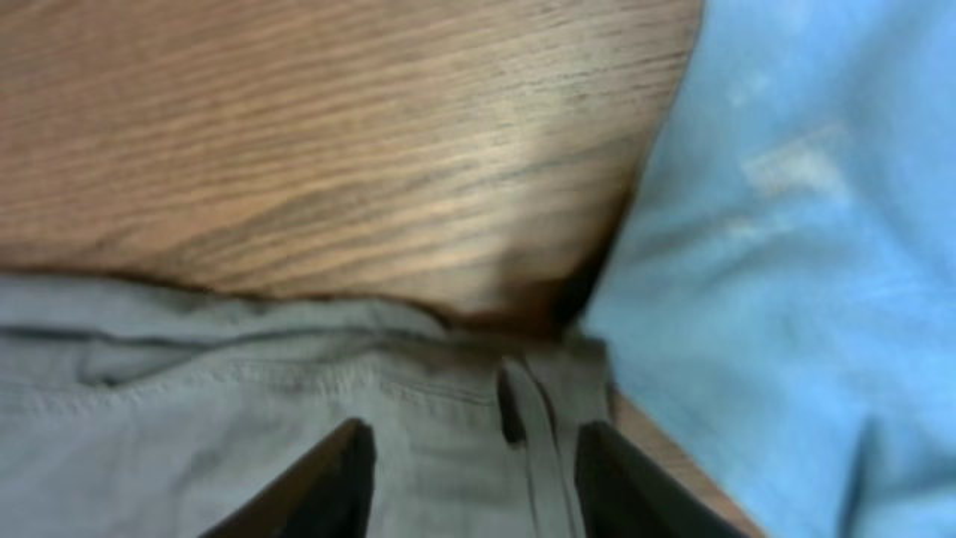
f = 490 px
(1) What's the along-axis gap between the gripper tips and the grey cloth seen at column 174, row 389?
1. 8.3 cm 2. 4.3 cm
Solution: 1.
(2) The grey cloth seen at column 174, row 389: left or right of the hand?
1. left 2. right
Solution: 1.
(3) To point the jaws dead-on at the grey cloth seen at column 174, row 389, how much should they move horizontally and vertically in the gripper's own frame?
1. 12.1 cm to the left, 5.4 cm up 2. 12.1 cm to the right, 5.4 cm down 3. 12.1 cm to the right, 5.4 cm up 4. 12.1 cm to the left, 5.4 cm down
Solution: 4.
